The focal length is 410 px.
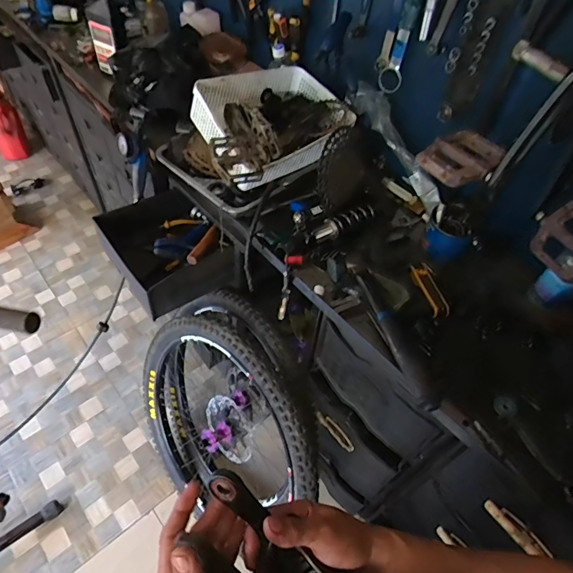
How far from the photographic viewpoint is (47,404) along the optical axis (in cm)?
150.8

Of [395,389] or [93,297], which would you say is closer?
[395,389]

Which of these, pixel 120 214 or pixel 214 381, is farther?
pixel 214 381

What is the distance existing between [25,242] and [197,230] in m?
1.225

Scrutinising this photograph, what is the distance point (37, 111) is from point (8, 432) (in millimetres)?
1629

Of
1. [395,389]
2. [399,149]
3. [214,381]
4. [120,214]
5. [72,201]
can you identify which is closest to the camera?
[395,389]

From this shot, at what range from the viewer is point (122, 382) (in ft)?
5.058

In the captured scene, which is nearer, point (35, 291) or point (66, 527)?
point (66, 527)

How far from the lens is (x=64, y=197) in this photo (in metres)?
2.165

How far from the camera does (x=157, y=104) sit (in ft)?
3.698

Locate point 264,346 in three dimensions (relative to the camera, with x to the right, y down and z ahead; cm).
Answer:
(-5.7, 15.4, 106.7)

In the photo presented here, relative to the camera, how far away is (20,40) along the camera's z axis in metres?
1.584

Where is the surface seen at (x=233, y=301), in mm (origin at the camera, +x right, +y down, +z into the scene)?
(-141, 40, 1114)

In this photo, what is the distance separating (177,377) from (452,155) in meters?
1.128

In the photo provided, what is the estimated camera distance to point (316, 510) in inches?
16.94

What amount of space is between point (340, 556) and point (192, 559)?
156 mm

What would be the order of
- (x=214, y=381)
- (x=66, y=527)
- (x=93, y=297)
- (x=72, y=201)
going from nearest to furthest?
(x=66, y=527) → (x=214, y=381) → (x=93, y=297) → (x=72, y=201)

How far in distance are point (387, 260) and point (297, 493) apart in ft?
1.823

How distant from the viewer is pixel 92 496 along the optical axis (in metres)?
1.315

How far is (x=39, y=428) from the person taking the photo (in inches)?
56.99

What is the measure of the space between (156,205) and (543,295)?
100.3 cm

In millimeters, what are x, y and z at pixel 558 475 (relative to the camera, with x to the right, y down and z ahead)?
(411, 286, 626)

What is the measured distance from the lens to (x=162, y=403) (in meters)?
1.334
